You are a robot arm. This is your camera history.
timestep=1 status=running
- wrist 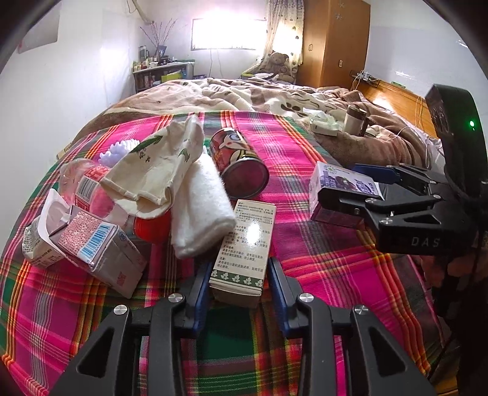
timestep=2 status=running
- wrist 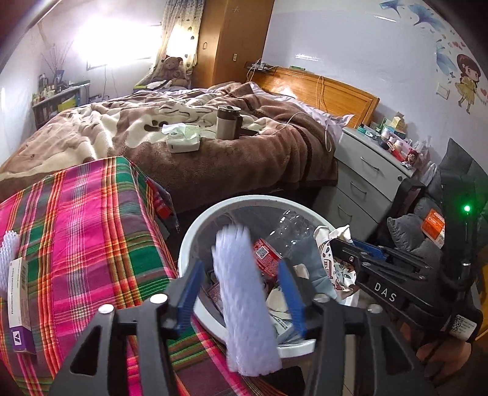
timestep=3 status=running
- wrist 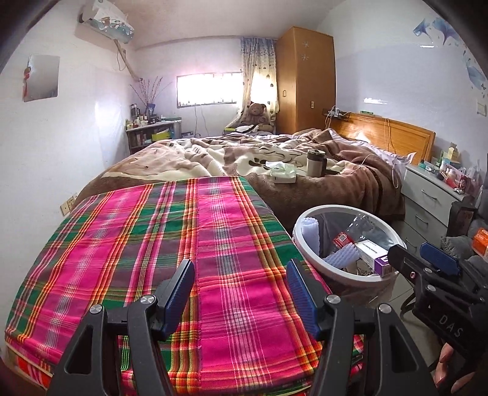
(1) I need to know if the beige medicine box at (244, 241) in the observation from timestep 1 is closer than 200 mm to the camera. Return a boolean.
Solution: true
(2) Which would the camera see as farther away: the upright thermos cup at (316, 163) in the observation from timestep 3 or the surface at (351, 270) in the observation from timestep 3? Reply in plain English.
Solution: Between the upright thermos cup at (316, 163) in the observation from timestep 3 and the surface at (351, 270) in the observation from timestep 3, the greater distance from the camera belongs to the upright thermos cup at (316, 163) in the observation from timestep 3.
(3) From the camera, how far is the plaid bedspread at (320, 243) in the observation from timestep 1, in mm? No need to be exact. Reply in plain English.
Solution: As far as I can tell, the plaid bedspread at (320, 243) in the observation from timestep 1 is 161 mm from the camera.
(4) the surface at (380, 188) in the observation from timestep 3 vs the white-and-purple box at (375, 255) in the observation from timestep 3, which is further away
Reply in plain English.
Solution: Between the surface at (380, 188) in the observation from timestep 3 and the white-and-purple box at (375, 255) in the observation from timestep 3, the one lying at greater depth is the surface at (380, 188) in the observation from timestep 3.
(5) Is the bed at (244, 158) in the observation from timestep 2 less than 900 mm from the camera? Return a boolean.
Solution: true
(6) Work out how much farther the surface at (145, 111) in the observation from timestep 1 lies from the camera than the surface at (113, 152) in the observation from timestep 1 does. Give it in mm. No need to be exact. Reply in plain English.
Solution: From the camera, the surface at (145, 111) in the observation from timestep 1 is more distant than the surface at (113, 152) in the observation from timestep 1 by 361 mm.
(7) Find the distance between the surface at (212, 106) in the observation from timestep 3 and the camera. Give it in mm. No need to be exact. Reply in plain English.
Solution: The surface at (212, 106) in the observation from timestep 3 has a depth from the camera of 2415 mm.
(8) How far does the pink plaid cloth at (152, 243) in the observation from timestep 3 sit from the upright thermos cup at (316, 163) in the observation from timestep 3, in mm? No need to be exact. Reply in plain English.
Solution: The Euclidean distance from the upright thermos cup at (316, 163) in the observation from timestep 3 to the pink plaid cloth at (152, 243) in the observation from timestep 3 measures 730 mm.
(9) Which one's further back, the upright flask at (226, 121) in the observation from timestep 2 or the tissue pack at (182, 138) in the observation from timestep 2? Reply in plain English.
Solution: Given the upright flask at (226, 121) in the observation from timestep 2 and the tissue pack at (182, 138) in the observation from timestep 2, the farther one from the lens is the upright flask.
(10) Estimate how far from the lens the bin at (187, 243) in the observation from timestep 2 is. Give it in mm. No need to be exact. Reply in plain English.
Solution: The camera's distance to the bin at (187, 243) in the observation from timestep 2 comes out to 216 mm.
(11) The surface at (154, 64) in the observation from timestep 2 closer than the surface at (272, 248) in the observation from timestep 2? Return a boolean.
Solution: false
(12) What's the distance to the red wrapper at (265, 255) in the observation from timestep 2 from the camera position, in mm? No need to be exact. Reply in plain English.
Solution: Looking through the camera, the red wrapper at (265, 255) in the observation from timestep 2 is about 260 mm away.
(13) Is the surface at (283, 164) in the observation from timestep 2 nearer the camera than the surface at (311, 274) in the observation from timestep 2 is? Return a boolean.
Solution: false
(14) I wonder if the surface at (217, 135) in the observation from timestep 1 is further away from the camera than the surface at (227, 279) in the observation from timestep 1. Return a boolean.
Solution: true
